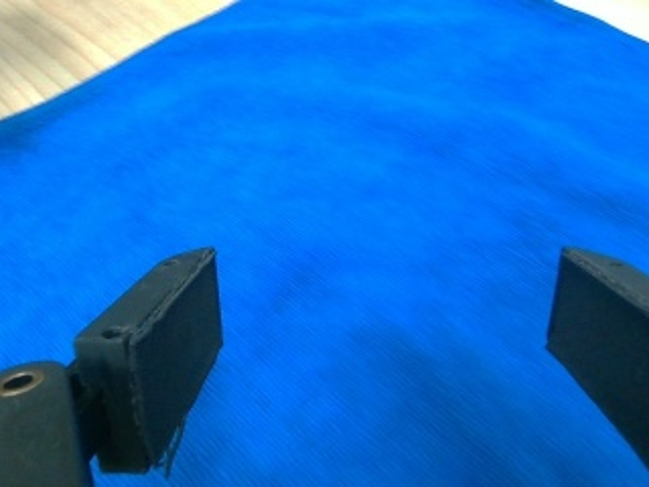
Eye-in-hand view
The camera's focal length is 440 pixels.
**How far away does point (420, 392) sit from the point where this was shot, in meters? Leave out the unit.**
0.131

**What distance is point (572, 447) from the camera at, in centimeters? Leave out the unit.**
11.9

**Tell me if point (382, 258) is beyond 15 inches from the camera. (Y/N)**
N

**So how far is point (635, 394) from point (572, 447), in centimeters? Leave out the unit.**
6.1

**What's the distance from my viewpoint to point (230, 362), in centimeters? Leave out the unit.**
14.1

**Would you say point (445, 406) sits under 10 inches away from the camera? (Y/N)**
Y

